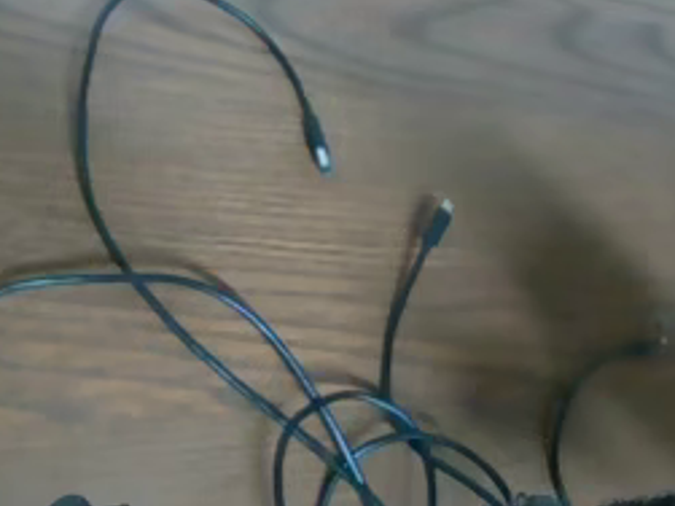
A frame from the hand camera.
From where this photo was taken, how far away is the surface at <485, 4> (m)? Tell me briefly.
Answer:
The depth of the surface at <485, 4> is 0.621 metres.
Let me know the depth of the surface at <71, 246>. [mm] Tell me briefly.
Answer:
The z-distance from the camera to the surface at <71, 246> is 426 millimetres.
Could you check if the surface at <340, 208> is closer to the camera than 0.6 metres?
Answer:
yes
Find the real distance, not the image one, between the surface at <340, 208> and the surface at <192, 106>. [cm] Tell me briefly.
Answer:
Straight-line distance, the surface at <340, 208> to the surface at <192, 106>: 10.2 centimetres.
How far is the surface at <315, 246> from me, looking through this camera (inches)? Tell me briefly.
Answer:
The surface at <315, 246> appears at a camera distance of 19.2 inches.
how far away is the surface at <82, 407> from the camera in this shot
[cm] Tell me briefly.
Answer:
Relative to the camera, the surface at <82, 407> sits at a depth of 40.0 centimetres.
